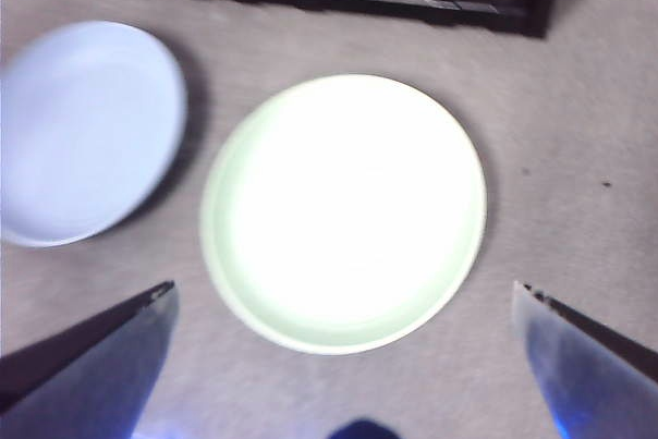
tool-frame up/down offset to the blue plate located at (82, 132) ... Down 2.8 cm
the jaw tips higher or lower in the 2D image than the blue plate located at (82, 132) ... Lower
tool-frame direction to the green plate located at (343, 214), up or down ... Down
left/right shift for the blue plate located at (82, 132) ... Left 23.7 cm
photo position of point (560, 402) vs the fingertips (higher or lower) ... Lower
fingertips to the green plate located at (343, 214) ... 23.1 cm
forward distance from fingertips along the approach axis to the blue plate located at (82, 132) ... 30.5 cm
